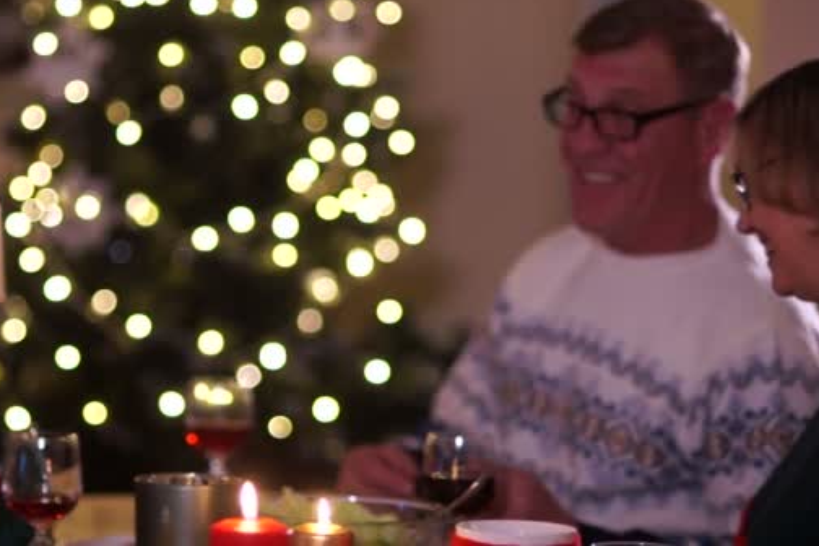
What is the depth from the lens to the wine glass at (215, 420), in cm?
228.5
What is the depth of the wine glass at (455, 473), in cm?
223.0
